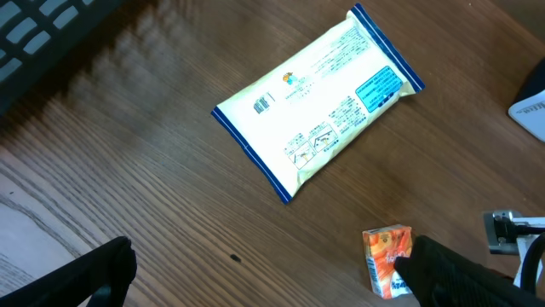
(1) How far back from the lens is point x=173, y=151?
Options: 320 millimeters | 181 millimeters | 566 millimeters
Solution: 320 millimeters
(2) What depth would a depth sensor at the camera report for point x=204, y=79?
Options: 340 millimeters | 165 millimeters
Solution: 340 millimeters
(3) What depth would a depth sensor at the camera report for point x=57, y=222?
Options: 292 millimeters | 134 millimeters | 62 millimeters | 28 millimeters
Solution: 292 millimeters
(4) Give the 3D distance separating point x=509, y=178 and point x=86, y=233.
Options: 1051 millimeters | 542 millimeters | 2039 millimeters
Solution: 542 millimeters
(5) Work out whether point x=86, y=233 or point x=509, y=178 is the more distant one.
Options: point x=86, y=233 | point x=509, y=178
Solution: point x=509, y=178
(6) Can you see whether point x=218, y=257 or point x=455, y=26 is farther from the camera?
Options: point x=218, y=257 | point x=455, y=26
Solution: point x=455, y=26
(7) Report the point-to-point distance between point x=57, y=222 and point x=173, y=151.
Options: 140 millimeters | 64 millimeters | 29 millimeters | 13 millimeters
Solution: 140 millimeters
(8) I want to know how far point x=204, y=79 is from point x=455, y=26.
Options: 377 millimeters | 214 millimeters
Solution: 377 millimeters
